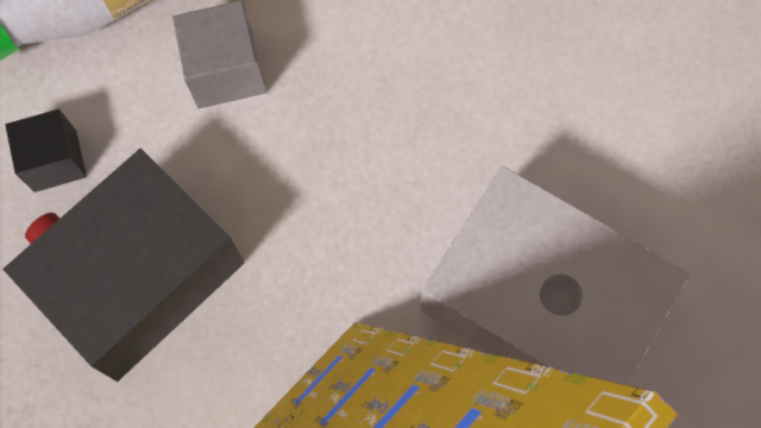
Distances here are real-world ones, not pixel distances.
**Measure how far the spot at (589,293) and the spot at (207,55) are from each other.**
19 centimeters.

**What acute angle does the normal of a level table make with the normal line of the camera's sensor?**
18 degrees.

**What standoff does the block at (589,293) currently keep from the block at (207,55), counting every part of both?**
12 centimeters.

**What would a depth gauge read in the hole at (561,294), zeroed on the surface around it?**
1 centimeter.

